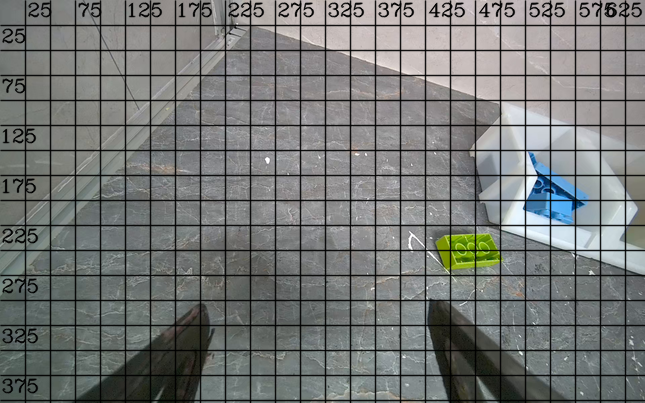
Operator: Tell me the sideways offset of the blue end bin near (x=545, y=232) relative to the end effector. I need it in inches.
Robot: The horizontal offset in the image from the tool tip to the blue end bin near (x=545, y=232) is 10.7 inches right.
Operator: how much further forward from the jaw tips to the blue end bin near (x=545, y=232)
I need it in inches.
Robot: Along the tool axis, the blue end bin near (x=545, y=232) sits beyond the tool tip by 6.2 inches.
